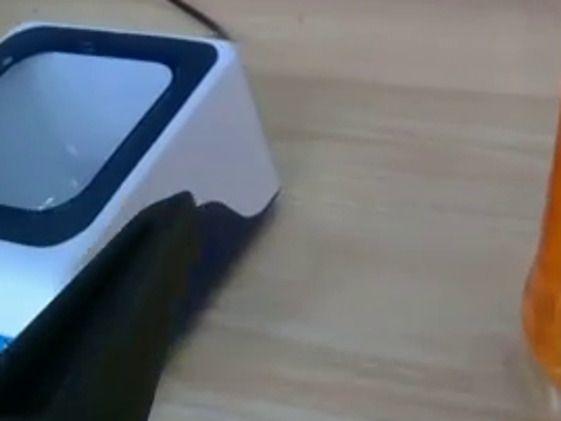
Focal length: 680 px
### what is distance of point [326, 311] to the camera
I'd say 22.3 cm.

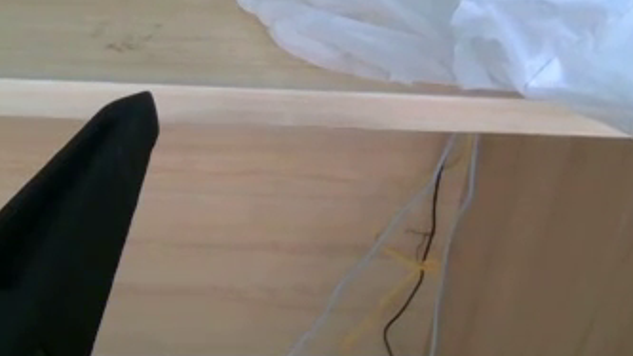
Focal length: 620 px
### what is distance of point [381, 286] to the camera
I'd say 103.5 cm.

